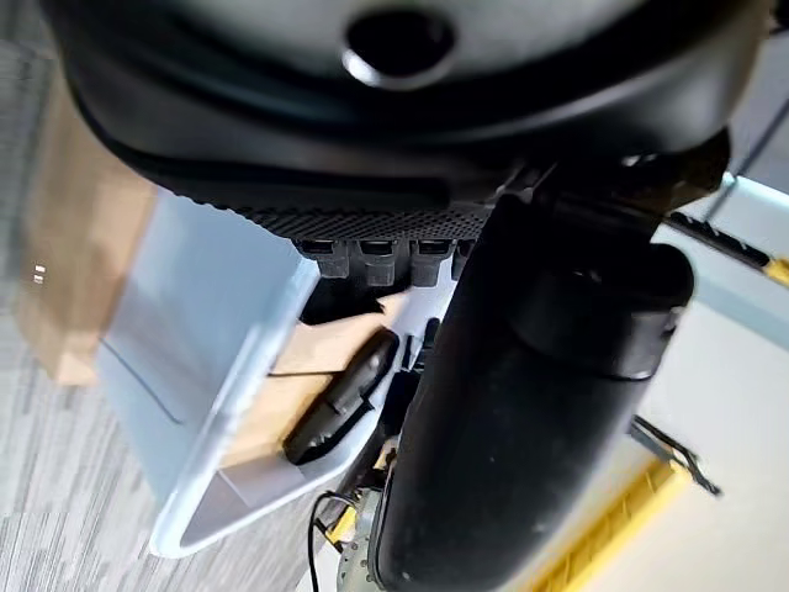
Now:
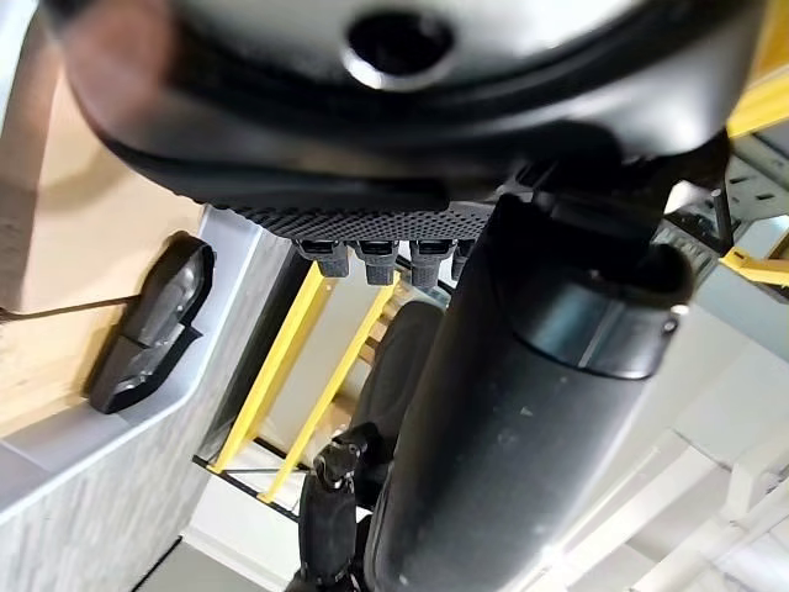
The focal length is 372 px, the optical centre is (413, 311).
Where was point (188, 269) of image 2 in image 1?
[376, 354]
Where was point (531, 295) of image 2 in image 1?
on the gripper
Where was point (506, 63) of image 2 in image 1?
on the gripper
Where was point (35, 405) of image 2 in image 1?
[251, 446]
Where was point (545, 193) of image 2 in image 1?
on the gripper
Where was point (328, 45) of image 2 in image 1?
on the gripper
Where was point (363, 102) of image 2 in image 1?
on the gripper
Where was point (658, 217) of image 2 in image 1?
on the gripper
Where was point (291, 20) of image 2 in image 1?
on the gripper
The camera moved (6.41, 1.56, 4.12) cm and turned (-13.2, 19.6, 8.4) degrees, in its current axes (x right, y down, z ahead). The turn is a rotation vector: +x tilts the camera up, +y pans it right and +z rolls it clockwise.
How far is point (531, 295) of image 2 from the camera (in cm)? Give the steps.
Same point in image 1: it moves with the camera, so can't triangulate
Depth by eye ≈ 5.6 cm
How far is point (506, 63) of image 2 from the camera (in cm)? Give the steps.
Same point in image 1: it moves with the camera, so can't triangulate
Depth by eye ≈ 4.3 cm
